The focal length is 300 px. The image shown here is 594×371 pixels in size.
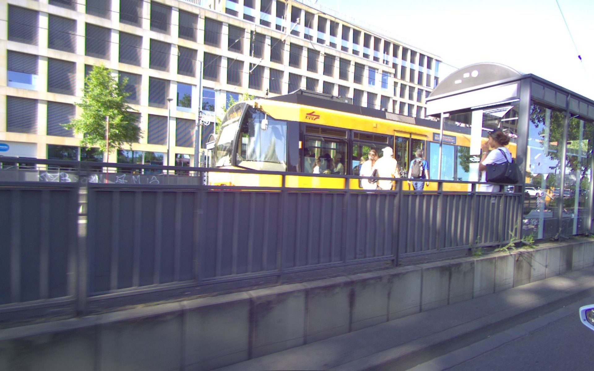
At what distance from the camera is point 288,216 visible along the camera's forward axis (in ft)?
8.74

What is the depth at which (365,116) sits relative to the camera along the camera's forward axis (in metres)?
9.30

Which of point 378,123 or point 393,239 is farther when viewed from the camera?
point 378,123

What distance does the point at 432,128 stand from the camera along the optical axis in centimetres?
1080

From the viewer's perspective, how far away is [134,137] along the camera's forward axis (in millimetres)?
26503

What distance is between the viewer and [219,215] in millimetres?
2329

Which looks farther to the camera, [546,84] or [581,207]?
[581,207]

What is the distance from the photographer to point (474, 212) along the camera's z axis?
161 inches

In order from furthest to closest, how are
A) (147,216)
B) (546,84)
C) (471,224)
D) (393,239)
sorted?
1. (546,84)
2. (471,224)
3. (393,239)
4. (147,216)

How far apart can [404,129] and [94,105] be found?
2209 centimetres

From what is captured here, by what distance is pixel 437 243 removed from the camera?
375 cm

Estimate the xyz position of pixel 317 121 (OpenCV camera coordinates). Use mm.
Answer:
(508, -1733, 8331)

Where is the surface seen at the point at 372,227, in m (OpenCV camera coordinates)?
(0.76, 0.40, 3.17)

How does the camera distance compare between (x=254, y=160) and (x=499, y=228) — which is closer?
(x=499, y=228)

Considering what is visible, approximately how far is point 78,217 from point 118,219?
21 centimetres

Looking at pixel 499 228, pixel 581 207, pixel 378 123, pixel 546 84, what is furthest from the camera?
pixel 378 123

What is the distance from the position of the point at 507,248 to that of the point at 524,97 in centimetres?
226

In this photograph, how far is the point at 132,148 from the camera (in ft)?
102

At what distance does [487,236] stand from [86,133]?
28786 mm

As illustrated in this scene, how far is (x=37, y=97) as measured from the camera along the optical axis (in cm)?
2694

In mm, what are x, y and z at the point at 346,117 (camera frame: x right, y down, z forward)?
(1377, -1948, 8822)

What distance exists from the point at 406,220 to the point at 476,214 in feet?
4.65

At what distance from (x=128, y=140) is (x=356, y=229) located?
27179mm
